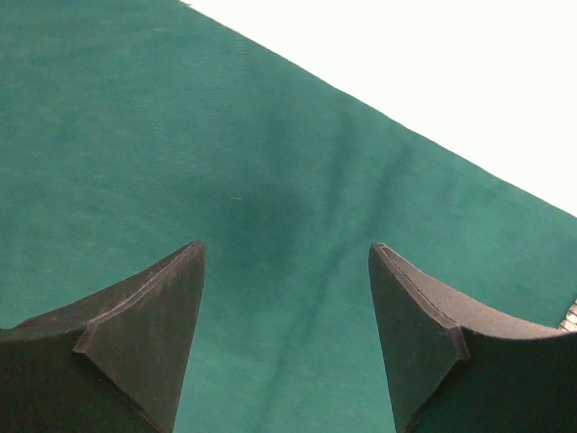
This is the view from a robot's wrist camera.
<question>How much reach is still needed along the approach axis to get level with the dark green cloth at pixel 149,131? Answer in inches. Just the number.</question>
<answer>2.5</answer>
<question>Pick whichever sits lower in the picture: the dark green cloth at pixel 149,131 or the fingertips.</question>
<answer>the fingertips</answer>
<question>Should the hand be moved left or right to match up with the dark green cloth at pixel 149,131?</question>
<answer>left</answer>
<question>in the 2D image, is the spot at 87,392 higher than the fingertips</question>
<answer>no</answer>
